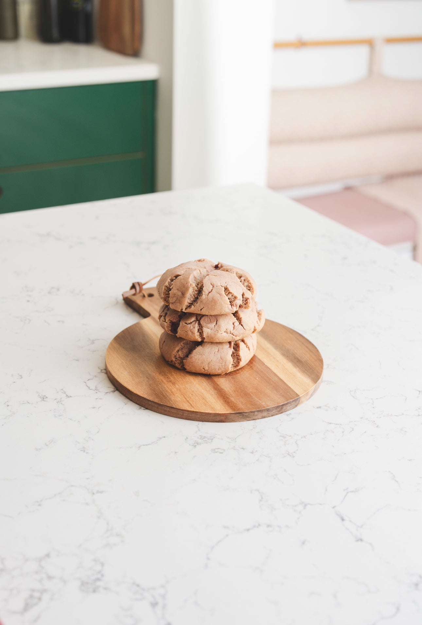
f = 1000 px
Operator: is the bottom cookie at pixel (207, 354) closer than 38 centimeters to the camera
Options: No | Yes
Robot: No
